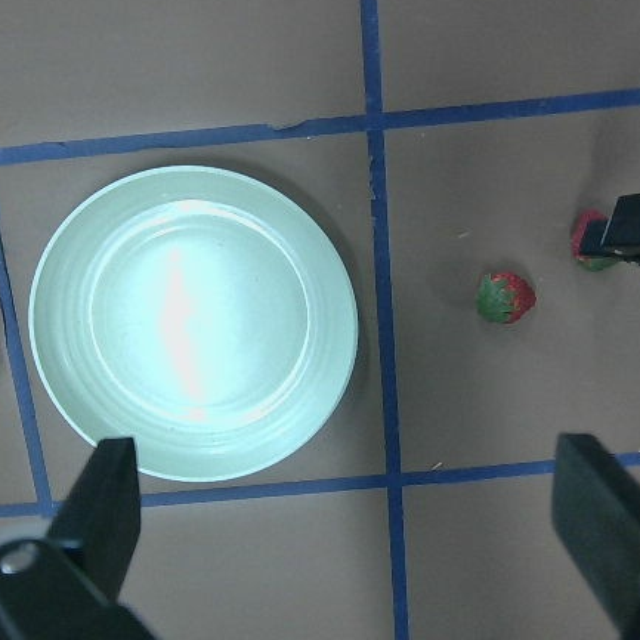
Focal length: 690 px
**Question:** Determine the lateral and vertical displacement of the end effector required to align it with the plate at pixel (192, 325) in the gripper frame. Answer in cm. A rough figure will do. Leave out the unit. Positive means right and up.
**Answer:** -8, -4

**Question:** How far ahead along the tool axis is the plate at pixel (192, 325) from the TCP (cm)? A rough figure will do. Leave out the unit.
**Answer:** 27

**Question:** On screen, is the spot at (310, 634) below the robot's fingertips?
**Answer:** yes

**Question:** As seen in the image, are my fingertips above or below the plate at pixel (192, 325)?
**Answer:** below

